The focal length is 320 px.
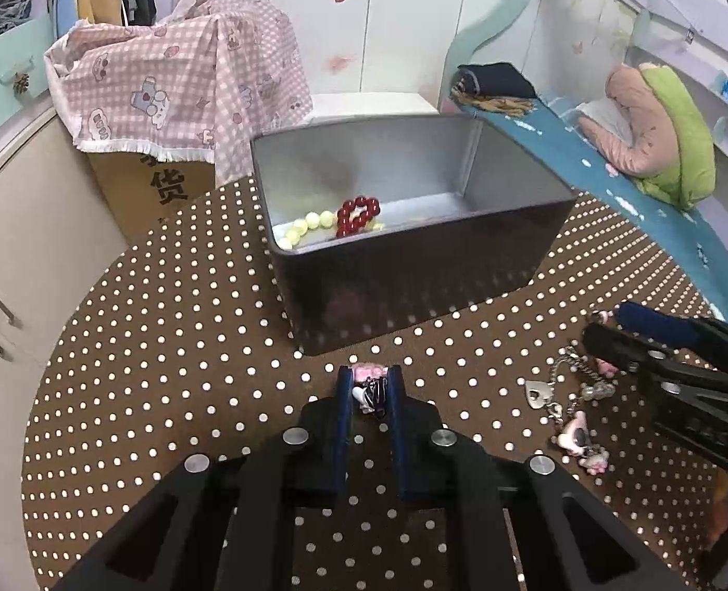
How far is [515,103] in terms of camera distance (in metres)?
1.07

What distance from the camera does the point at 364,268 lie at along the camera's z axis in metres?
0.11

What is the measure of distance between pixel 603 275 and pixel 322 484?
234 mm

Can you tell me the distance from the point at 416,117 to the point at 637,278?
0.21m

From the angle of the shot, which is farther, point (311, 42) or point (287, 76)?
point (311, 42)

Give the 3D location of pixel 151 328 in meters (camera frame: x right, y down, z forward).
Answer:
(-0.120, 0.018, 0.152)

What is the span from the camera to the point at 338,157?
0.17 m

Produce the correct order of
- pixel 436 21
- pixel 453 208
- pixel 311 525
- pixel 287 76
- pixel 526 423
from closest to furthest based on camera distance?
pixel 311 525 < pixel 526 423 < pixel 453 208 < pixel 287 76 < pixel 436 21

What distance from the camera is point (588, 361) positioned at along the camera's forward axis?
15.0 centimetres

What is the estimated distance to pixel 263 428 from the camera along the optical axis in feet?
0.42

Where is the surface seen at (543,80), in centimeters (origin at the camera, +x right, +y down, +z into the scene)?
(93.3, -113.5, 121.6)

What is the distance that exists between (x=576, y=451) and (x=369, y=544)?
102mm

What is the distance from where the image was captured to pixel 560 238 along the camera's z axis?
0.21 meters

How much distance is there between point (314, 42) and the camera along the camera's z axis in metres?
1.02

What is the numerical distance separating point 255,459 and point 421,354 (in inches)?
3.99

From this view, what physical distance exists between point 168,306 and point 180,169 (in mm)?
687

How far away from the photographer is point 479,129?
180mm

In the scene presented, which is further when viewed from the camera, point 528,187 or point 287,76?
point 287,76

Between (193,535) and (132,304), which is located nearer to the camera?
(193,535)

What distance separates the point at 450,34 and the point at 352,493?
1.60 m

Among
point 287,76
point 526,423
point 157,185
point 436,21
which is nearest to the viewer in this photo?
point 526,423

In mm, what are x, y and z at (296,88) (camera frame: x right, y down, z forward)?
(-246, -739, 965)

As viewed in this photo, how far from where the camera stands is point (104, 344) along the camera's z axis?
143 mm
